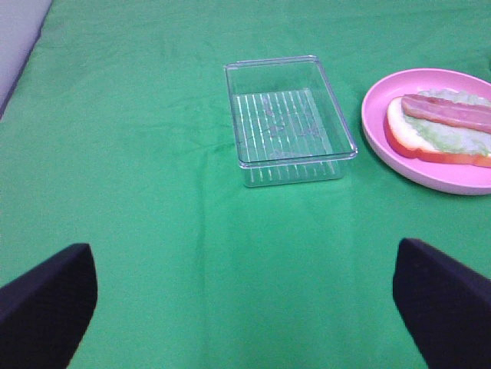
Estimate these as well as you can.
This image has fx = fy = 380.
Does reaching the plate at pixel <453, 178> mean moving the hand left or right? Pretty sure it's right.
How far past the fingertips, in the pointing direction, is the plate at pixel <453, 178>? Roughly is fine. Approx. 12 in.
